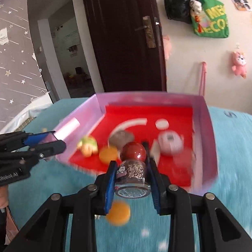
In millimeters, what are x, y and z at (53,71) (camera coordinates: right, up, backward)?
(-1341, 1019, -1872)

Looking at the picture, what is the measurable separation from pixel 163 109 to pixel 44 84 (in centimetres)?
78.2

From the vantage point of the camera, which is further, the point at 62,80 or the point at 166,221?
the point at 62,80

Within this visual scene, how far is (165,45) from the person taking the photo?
0.873 meters

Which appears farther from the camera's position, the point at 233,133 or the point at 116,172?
the point at 233,133

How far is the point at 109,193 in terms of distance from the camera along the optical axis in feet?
0.244

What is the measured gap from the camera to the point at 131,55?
3.005 ft

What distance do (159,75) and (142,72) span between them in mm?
162

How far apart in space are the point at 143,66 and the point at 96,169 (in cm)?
90.5

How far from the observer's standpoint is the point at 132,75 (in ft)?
3.462

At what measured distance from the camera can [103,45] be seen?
1048mm

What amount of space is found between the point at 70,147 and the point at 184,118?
29.5 cm

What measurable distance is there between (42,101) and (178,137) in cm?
82.5

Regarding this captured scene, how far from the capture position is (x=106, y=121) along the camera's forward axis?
35.8 cm

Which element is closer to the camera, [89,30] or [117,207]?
[117,207]

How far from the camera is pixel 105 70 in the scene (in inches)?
49.52

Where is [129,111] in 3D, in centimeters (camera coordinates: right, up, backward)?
(0.9, 4.1, -35.0)

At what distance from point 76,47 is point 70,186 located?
446.0 centimetres

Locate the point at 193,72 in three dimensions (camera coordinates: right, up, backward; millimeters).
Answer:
(621, 518, -976)

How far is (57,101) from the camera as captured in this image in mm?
654

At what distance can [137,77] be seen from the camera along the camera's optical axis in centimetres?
103.3

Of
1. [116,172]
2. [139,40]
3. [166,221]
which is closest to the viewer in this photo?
[116,172]

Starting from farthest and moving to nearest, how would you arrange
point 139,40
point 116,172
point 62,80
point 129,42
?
point 62,80
point 129,42
point 139,40
point 116,172
